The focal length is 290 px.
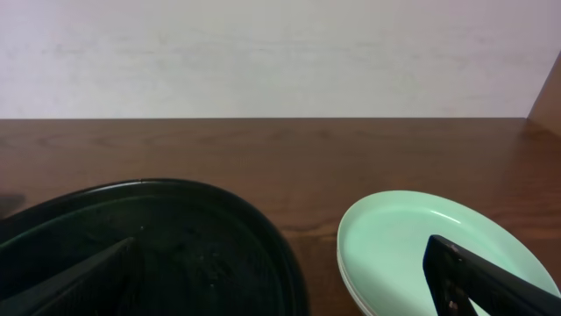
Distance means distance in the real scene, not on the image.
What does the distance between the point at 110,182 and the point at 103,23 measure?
308 mm

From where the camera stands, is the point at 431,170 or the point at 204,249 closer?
the point at 204,249

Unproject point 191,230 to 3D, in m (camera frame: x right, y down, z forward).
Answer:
(-0.098, 0.083, 0.323)

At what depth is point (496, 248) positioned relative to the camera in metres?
0.27

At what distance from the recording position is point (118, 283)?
0.271 ft

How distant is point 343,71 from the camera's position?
1.821 feet

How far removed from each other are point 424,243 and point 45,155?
58.5 centimetres

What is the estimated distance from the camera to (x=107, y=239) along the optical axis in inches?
12.31

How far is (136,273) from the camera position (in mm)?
92

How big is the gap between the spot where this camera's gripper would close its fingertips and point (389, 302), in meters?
0.20

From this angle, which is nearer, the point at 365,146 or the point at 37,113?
the point at 365,146

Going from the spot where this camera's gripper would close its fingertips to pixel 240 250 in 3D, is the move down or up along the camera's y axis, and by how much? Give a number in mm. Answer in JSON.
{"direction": "down", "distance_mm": 63}

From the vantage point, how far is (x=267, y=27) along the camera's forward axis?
1.693ft

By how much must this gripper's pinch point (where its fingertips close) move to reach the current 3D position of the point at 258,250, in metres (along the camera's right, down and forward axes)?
(-0.020, 0.062, 0.200)

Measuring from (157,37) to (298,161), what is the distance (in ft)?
1.16

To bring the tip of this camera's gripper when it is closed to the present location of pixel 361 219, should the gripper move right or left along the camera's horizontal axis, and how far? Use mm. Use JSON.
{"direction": "right", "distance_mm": 89}

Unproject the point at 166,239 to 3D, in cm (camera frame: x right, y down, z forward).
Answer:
(-12.3, 9.1, 31.2)

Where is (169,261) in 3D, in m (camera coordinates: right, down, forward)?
(-0.110, 0.106, 0.288)

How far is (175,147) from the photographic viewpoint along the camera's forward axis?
49.9cm

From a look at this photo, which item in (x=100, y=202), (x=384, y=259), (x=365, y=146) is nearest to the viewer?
(x=384, y=259)

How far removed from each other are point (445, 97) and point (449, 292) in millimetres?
600

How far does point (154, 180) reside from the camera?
37.8 centimetres

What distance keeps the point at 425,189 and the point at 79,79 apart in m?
0.66

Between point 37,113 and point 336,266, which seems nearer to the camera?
point 336,266

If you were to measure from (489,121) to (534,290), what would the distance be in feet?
2.16

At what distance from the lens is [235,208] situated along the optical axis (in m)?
0.34

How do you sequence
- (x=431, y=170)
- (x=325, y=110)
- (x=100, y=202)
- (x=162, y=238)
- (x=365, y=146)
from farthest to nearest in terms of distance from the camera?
1. (x=325, y=110)
2. (x=365, y=146)
3. (x=431, y=170)
4. (x=100, y=202)
5. (x=162, y=238)
